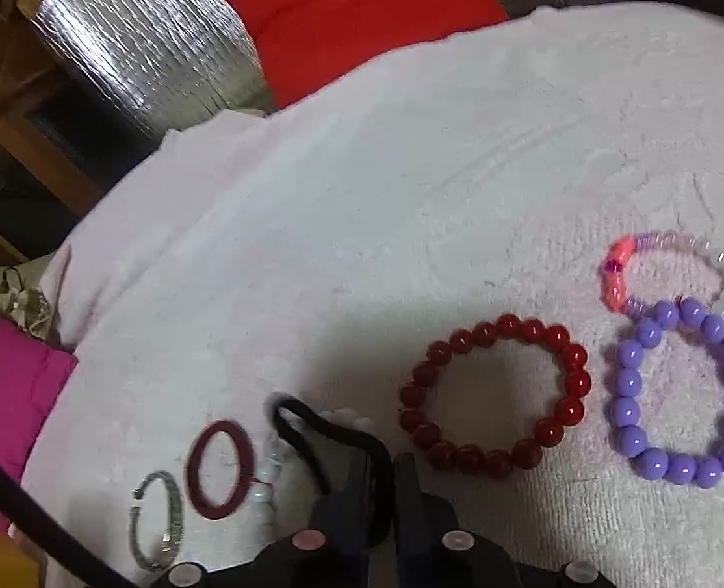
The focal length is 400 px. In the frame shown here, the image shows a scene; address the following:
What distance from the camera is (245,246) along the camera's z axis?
30.1cm

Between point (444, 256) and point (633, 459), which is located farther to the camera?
point (444, 256)

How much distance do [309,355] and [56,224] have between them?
3.147 feet

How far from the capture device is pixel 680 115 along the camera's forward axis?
166 millimetres

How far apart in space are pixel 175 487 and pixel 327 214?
0.194 metres

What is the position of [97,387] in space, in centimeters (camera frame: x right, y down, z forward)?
(-26.7, 8.2, 33.0)

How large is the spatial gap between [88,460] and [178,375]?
0.460 feet

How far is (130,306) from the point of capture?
1.331 ft

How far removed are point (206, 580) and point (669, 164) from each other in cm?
24.2

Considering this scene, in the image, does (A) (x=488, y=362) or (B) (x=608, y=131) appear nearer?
(A) (x=488, y=362)

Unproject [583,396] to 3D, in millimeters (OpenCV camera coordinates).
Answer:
(71, 30, 110)

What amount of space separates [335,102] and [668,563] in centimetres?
47.8

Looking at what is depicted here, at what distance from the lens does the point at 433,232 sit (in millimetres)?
196

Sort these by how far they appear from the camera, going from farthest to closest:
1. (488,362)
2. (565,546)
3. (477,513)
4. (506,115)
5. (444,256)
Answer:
(506,115)
(444,256)
(488,362)
(477,513)
(565,546)

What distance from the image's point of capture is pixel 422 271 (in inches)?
7.23

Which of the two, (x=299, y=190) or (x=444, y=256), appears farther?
(x=299, y=190)

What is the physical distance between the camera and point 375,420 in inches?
5.83

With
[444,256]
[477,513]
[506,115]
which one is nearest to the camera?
[477,513]

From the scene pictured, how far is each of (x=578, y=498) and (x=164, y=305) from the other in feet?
1.139

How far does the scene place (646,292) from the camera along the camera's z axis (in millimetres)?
121

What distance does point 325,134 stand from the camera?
0.376 meters

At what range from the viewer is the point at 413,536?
0.247ft

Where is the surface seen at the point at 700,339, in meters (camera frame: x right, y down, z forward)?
(0.115, 0.010, 0.100)
